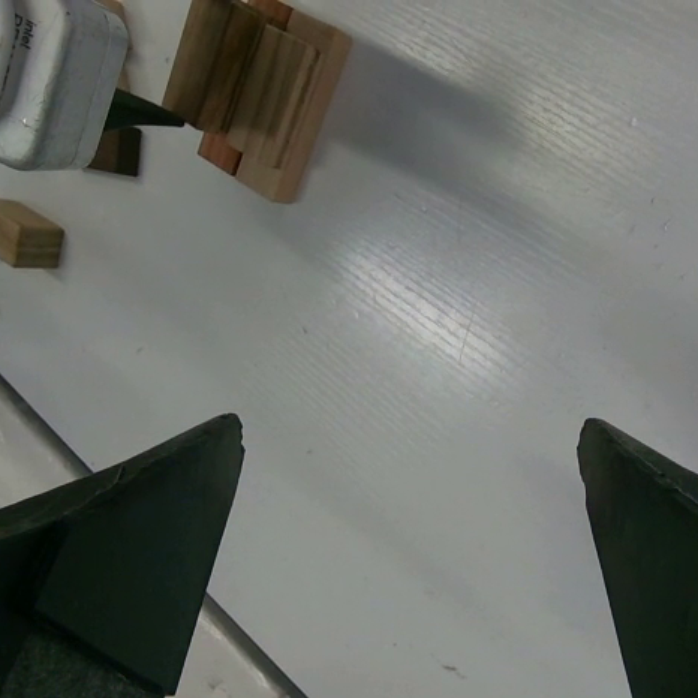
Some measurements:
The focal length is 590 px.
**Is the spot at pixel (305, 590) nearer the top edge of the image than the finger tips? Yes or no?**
no

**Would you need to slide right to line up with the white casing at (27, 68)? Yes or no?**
no

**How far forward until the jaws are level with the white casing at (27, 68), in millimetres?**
55 millimetres

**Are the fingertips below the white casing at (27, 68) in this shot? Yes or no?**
yes

